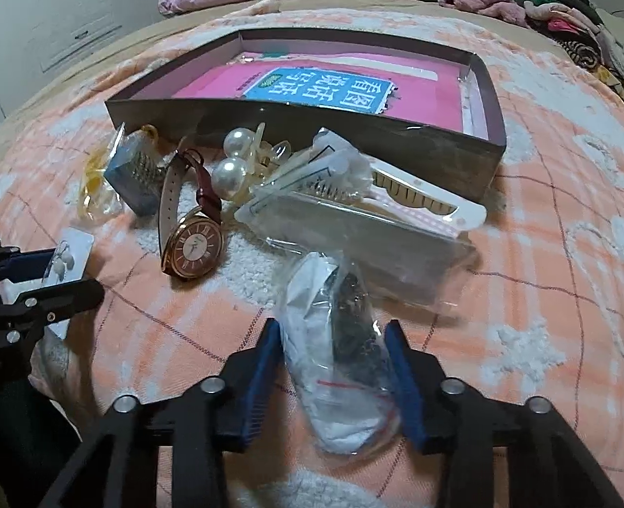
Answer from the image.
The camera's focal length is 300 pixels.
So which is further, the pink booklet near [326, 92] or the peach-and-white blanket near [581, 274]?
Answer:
The pink booklet.
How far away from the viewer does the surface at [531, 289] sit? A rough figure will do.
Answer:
12 cm.
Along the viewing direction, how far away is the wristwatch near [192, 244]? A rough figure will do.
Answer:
14 cm.
